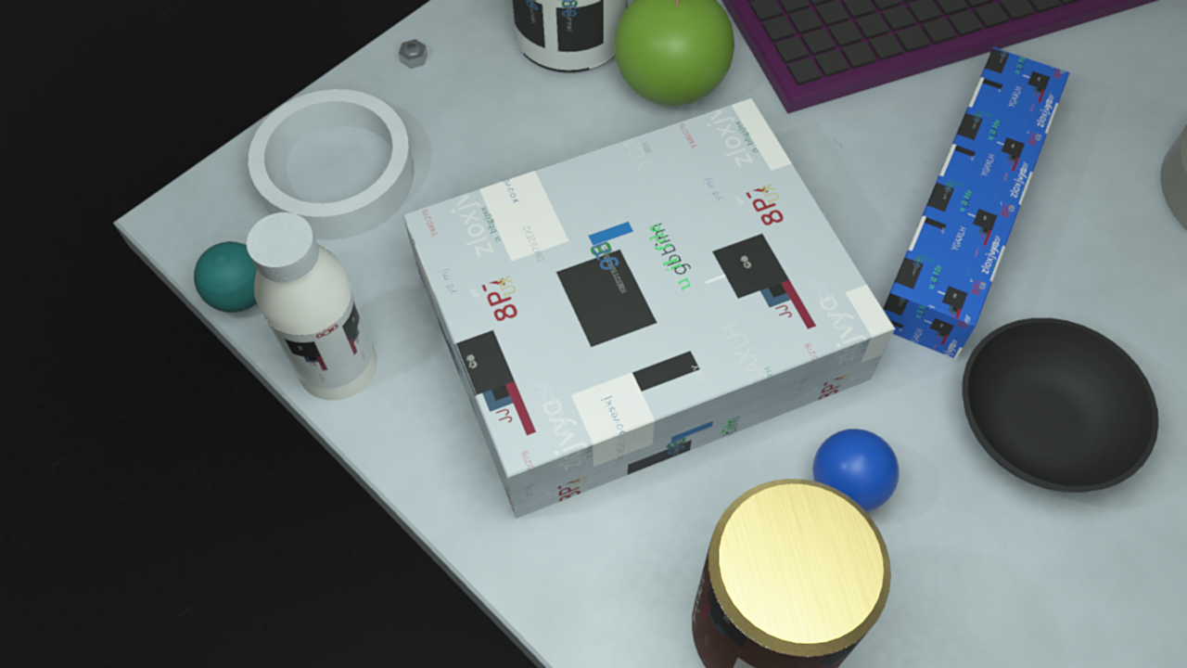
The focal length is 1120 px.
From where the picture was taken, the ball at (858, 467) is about 54.3 centimeters away.
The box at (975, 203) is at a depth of 62.0 centimeters.
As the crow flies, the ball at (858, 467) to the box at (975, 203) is 17.8 centimeters.
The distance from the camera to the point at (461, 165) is 68.5 centimeters.
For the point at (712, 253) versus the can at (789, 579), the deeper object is the point at (712, 253).
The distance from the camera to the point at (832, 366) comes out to 57.0 centimeters.
